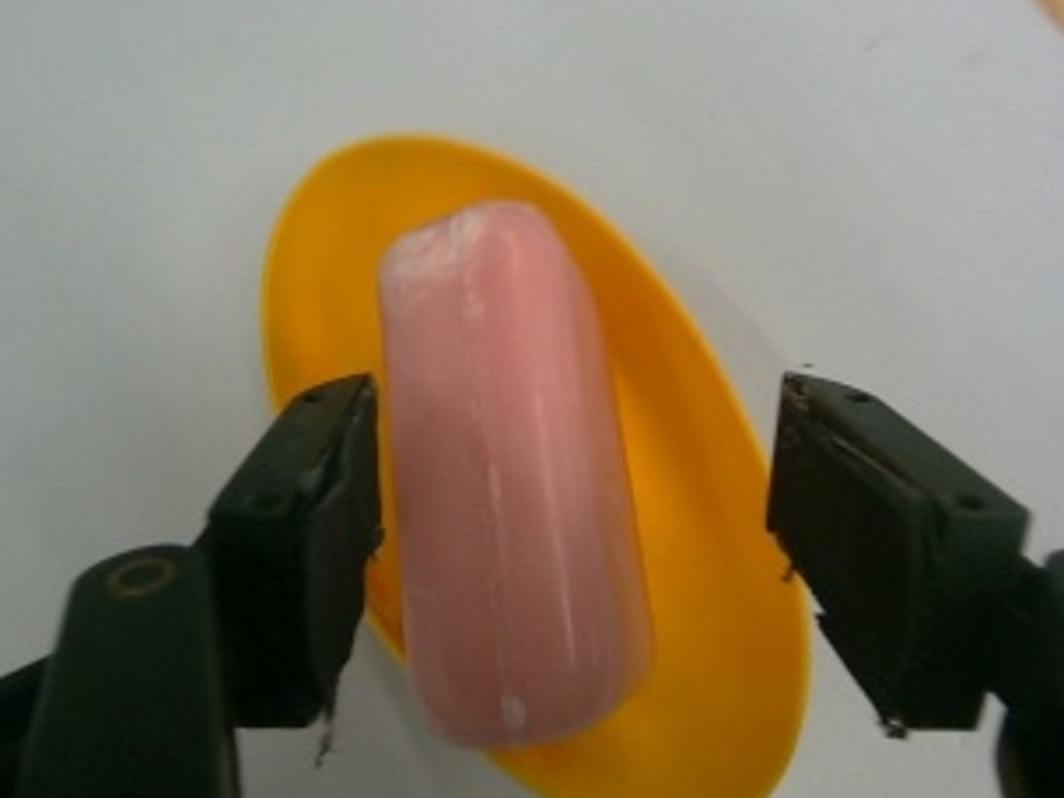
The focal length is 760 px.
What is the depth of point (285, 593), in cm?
7.0
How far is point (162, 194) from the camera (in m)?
0.198
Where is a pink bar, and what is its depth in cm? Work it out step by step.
Pixel: (523, 572)
Edges: (480, 204), (540, 740)
Size in the image = √((540 − 480)² + (740 − 204)²) = 539 px
True size ≈ 7.0 cm
Depth = focal length × true size / size in the image = 760 × 7.0 / 539 = 9.9 cm
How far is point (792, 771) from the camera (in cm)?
16.8
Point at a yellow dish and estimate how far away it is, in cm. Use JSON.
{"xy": [691, 747], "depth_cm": 12.7}
